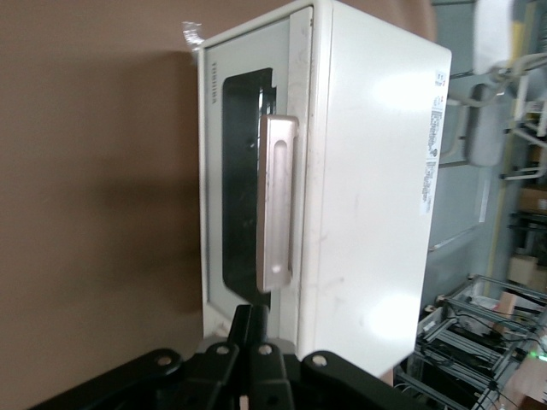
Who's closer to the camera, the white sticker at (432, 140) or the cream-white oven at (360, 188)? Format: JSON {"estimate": "cream-white oven"}
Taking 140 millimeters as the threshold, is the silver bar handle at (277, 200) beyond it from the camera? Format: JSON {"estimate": true}
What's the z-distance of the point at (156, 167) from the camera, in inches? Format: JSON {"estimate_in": 14.7}
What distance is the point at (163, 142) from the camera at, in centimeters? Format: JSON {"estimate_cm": 37.3}
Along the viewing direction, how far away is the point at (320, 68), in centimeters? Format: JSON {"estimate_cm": 23.1}
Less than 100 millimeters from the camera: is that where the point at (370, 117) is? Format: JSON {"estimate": false}
